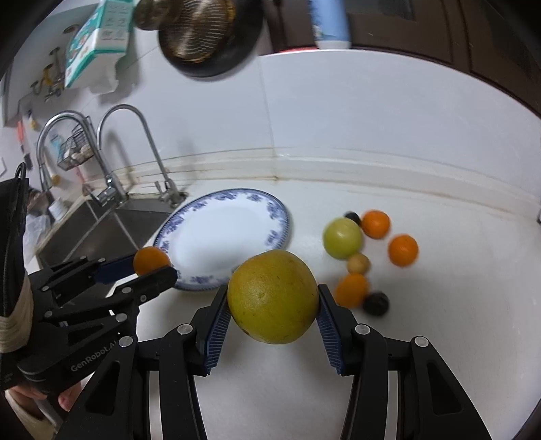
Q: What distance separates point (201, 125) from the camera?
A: 41.1cm.
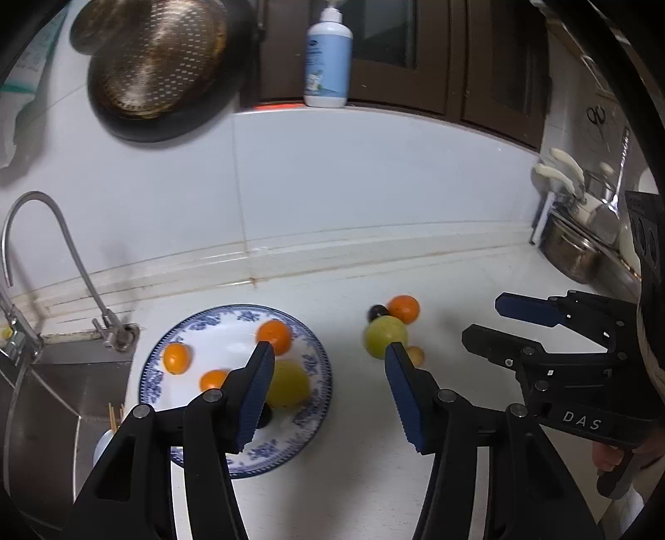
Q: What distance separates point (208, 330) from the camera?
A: 29.5cm.
